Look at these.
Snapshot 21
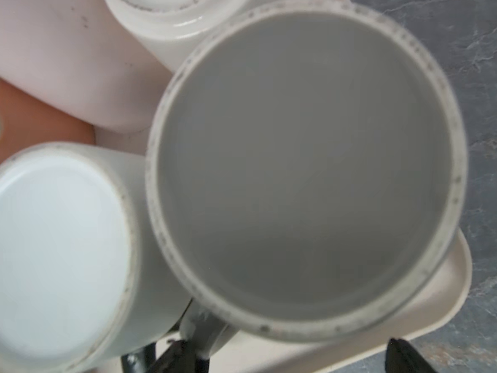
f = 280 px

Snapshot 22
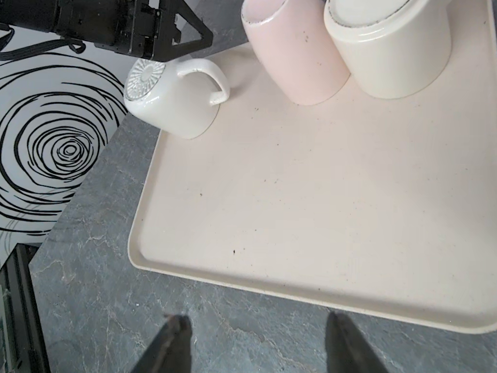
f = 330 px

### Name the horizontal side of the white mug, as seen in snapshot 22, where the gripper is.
Left

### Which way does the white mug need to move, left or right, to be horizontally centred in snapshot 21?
Right

